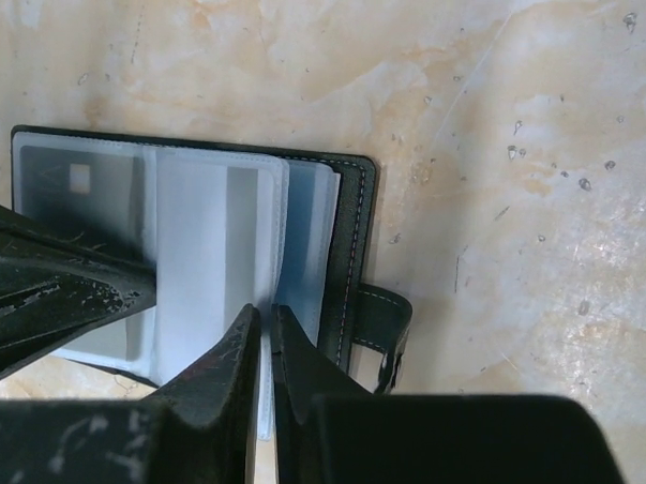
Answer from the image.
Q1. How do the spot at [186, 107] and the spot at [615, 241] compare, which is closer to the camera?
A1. spot at [615, 241]

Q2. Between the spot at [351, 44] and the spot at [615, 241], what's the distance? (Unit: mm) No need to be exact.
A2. 97

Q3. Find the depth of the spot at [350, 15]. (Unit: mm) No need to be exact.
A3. 149

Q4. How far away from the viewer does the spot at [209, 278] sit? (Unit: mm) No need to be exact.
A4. 161

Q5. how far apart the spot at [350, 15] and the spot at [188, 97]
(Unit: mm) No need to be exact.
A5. 66

